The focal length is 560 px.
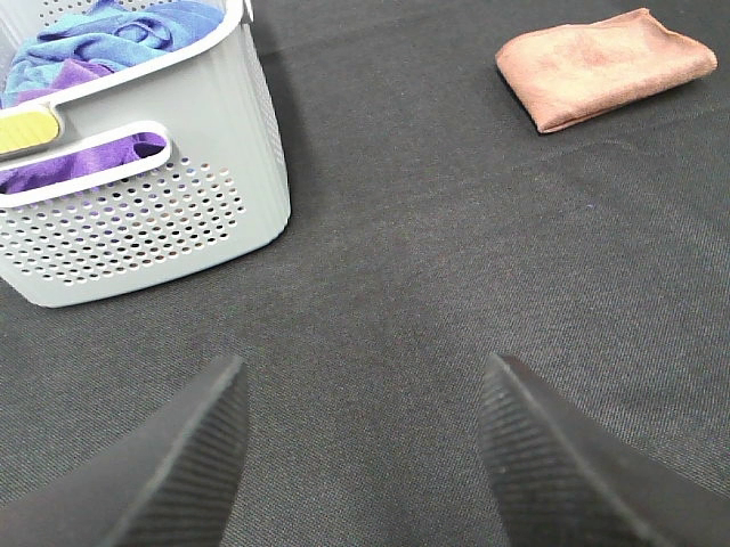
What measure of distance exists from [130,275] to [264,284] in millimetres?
102

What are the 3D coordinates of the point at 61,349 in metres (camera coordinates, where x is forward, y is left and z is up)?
(0.443, 0.235, -0.079)

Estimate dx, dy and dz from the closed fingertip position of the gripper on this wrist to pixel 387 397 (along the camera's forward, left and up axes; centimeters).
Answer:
(26.2, -1.7, -6.9)

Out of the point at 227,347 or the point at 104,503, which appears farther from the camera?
the point at 227,347

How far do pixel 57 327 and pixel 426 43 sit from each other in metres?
0.474

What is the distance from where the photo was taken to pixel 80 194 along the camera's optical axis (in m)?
0.370

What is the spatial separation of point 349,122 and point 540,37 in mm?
216

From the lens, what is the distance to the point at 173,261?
444mm

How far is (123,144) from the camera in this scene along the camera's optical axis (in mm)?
362

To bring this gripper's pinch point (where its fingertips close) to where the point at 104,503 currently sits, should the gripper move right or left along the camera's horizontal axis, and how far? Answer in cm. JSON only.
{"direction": "left", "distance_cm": 3.0}

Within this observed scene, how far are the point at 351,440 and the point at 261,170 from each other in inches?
7.85

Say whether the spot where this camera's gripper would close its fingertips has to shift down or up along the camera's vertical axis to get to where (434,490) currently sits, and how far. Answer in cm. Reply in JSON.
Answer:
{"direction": "down", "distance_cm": 11.4}

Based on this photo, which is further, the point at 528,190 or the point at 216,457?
the point at 528,190

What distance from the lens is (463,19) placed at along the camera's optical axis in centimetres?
66.5

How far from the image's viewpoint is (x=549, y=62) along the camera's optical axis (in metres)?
0.572

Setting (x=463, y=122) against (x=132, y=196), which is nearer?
(x=132, y=196)

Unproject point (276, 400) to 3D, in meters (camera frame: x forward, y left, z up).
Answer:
(0.392, 0.060, -0.106)

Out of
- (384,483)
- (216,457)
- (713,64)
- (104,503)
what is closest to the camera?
(104,503)

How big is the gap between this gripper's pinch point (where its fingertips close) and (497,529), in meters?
0.252

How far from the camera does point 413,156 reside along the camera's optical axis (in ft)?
1.740

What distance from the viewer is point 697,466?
33.0cm

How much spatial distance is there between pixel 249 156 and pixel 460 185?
7.68 inches

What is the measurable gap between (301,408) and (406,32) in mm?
469

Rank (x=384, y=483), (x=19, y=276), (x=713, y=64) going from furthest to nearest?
(x=713, y=64)
(x=19, y=276)
(x=384, y=483)

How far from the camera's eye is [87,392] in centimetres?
41.6

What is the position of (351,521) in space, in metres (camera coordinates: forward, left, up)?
(0.336, 0.007, -0.162)

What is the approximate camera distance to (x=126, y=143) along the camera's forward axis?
1.185 feet
